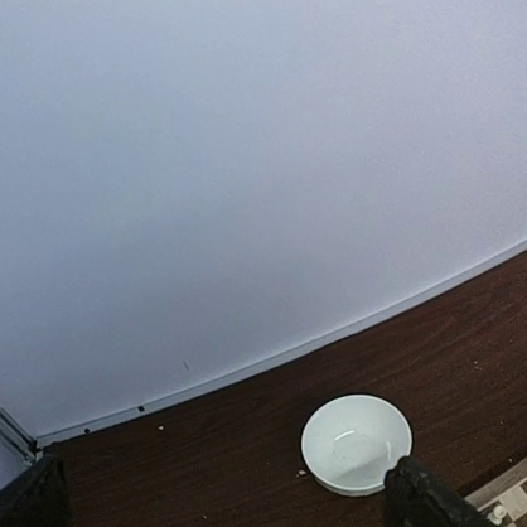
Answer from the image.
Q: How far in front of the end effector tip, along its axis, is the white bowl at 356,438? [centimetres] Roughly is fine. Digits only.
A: 26
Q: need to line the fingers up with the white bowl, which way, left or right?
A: right
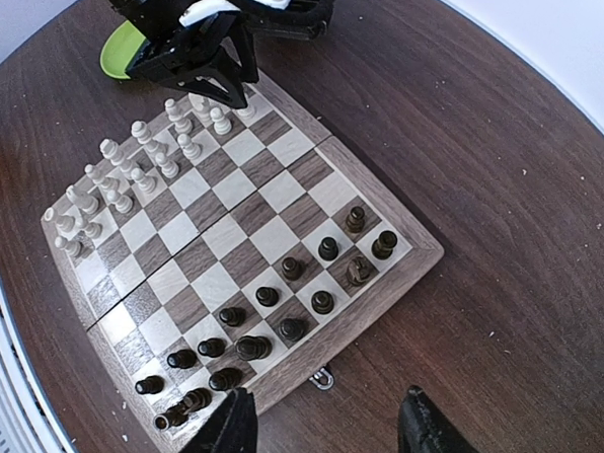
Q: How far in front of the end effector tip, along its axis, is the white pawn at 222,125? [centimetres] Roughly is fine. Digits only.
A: 25
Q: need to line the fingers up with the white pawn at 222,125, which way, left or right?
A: left
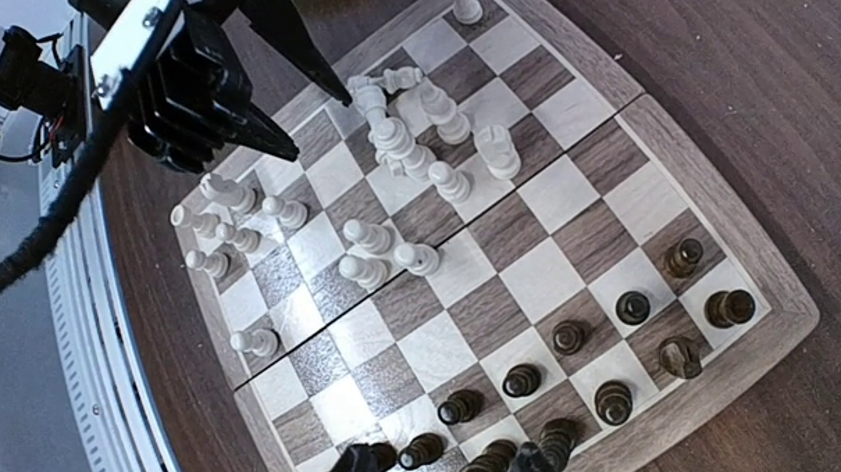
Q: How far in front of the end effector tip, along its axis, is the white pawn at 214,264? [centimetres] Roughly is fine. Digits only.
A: 17
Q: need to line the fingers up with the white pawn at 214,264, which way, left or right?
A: left
